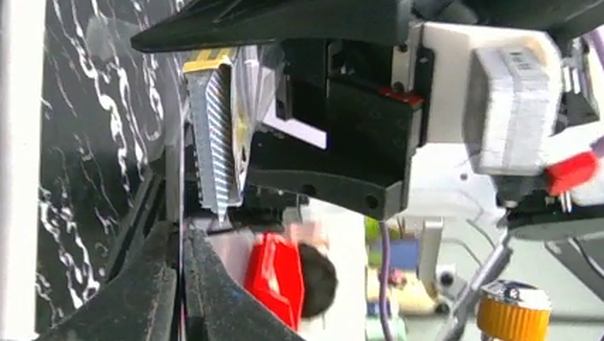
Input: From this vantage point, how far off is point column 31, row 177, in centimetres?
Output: 33.5 cm
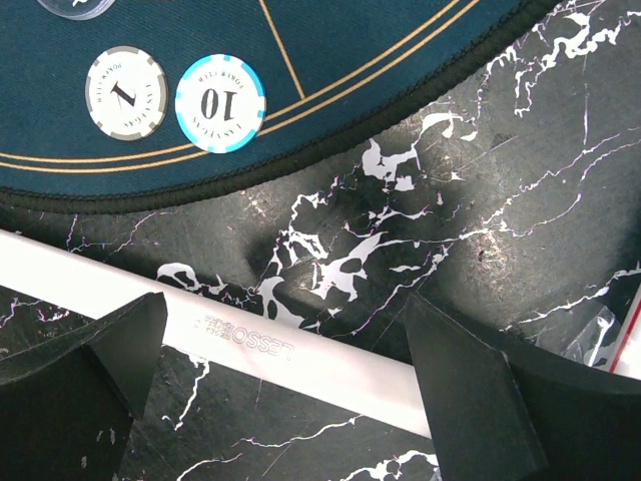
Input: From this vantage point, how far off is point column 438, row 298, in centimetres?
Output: 19.0 cm
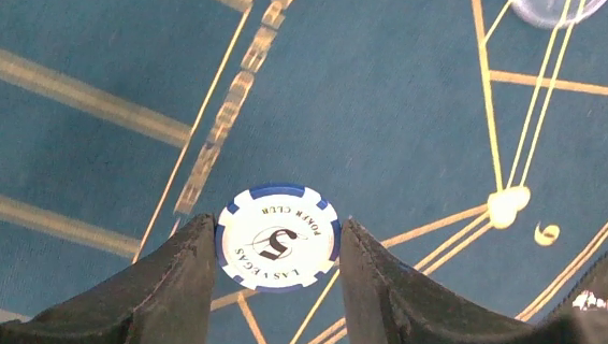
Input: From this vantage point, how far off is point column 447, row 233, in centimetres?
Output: 24.9 cm
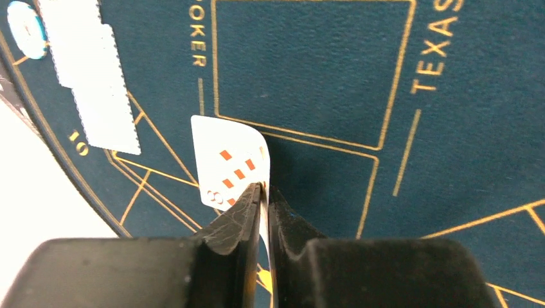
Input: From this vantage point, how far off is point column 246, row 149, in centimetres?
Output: 15.5 cm
